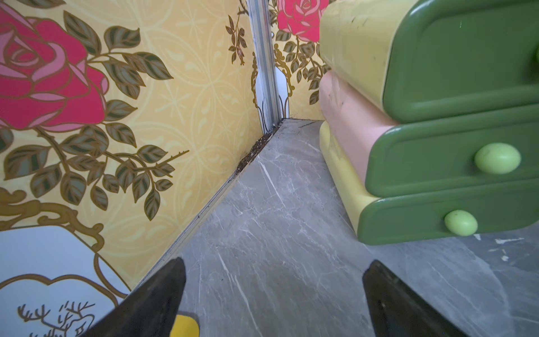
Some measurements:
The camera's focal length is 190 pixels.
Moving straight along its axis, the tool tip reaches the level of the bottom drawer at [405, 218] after 9.0cm.
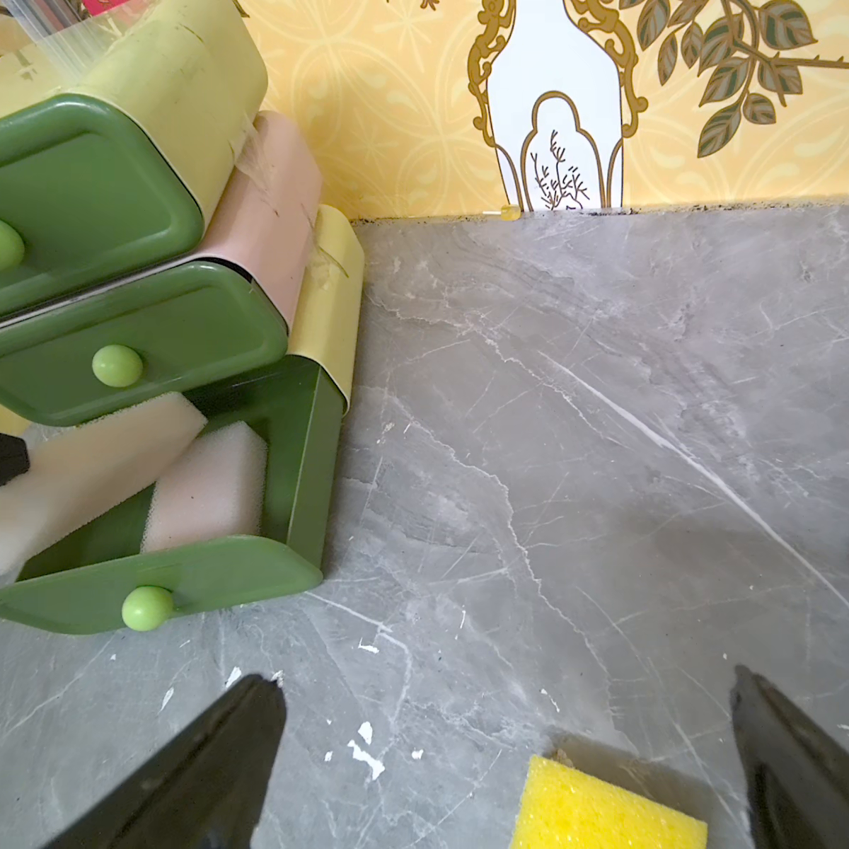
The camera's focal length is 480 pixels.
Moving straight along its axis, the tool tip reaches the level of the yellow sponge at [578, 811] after 4.4cm.
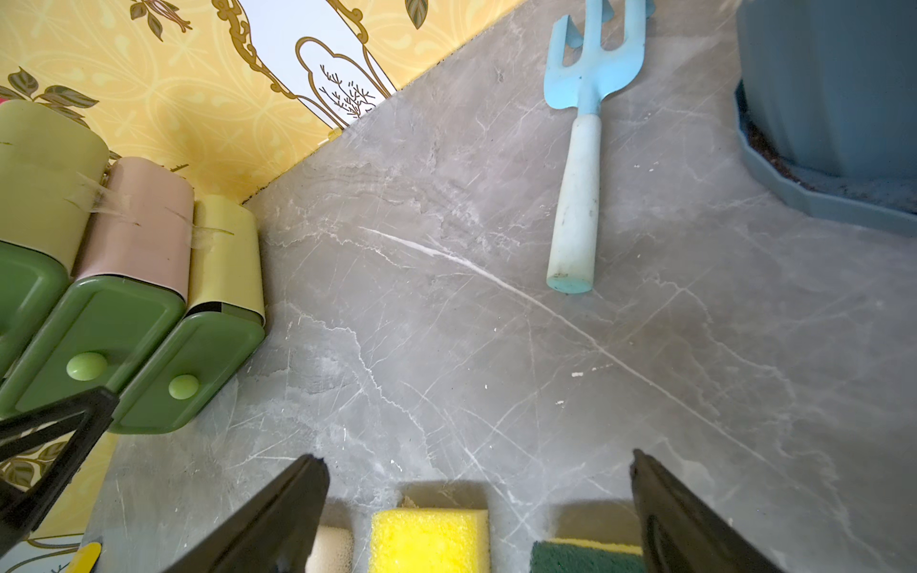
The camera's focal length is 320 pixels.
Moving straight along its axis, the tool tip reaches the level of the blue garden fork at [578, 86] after 18.3cm.
